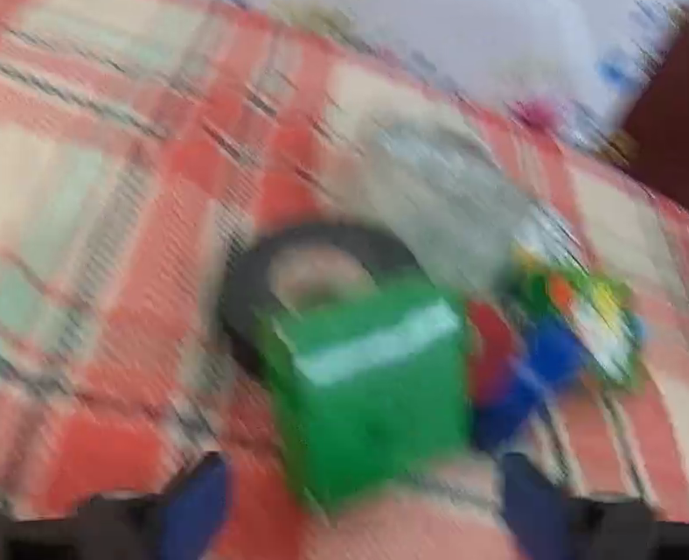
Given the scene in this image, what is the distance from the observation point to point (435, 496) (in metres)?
0.219

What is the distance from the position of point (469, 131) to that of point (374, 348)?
0.320 metres

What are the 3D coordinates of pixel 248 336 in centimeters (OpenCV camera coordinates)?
(-3.2, 1.9, 21.6)

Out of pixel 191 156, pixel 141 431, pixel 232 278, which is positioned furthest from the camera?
pixel 191 156

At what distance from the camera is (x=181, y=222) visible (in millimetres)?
261

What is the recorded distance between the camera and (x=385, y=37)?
49.3cm

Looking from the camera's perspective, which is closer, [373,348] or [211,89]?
[373,348]

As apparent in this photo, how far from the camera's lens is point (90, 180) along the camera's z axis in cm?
25.3

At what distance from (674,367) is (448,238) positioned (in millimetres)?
201

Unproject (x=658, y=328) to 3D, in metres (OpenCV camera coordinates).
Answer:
(0.203, 0.029, 0.387)

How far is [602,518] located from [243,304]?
6.19 inches

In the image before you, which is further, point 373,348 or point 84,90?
point 84,90

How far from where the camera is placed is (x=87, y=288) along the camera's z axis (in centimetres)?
21.8

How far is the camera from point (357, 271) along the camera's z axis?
242mm

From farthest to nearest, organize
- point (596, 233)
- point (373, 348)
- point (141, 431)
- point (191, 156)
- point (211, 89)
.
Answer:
point (596, 233)
point (211, 89)
point (191, 156)
point (141, 431)
point (373, 348)

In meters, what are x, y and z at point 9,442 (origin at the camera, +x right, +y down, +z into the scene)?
(-0.095, 0.045, 0.164)

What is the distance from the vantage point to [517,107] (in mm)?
532

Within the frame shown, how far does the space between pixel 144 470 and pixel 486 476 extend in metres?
0.127

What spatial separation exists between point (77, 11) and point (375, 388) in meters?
0.307

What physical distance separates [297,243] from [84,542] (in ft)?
0.583

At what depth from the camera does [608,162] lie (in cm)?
56.7

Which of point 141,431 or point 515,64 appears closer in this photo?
point 141,431

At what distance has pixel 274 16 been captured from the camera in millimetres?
480
